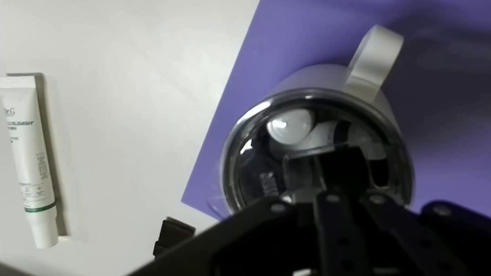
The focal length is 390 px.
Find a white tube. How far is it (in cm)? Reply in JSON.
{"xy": [17, 86], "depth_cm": 30.5}
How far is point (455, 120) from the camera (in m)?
0.247
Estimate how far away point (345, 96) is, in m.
0.162
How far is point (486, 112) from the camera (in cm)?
24.2
